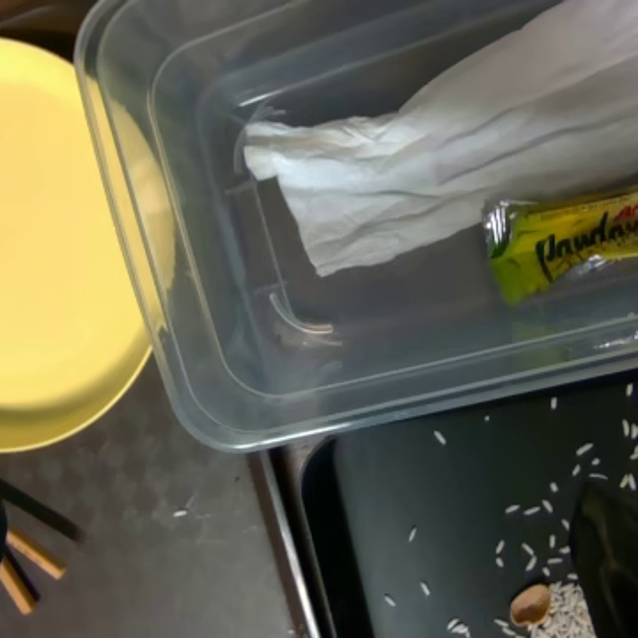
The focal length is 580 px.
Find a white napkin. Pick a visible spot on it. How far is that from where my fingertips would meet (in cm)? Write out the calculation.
Where the fingertips would meet: pixel (279, 527), depth: about 9.5 cm
White napkin: pixel (622, 78), depth: about 21.1 cm
Ahead = object depth - fingertip depth = 21.1 - 9.5 = 11.6 cm
Right of the fingertips: about 12.7 cm
Down from the fingertips: about -12.3 cm
Distance = sqrt(ahead^2 + right^2 + down^2) = sqrt(11.6^2 + 12.7^2 + (-12.3)^2) = 21.1 cm
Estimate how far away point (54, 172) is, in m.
0.27
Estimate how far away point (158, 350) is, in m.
0.17
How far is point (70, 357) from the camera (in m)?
0.28
